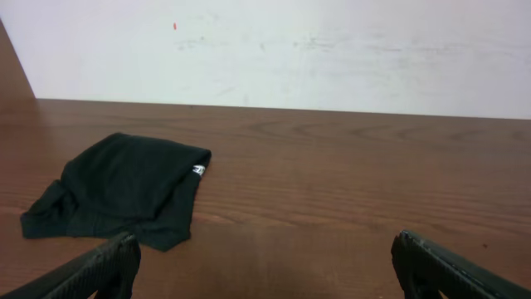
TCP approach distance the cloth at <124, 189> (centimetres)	19.9
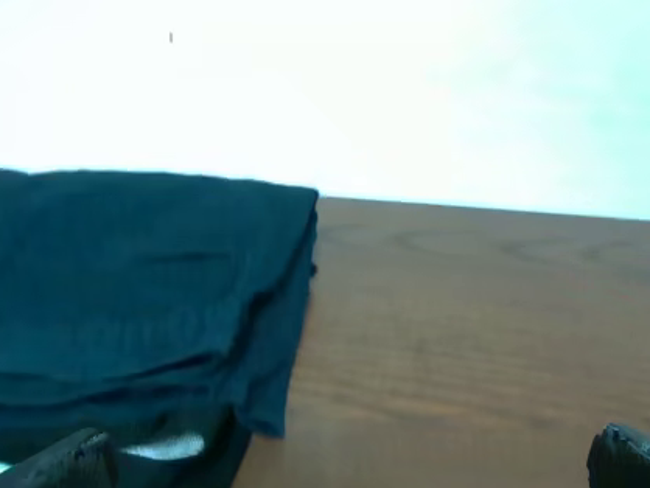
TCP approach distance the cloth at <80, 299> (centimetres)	19.0
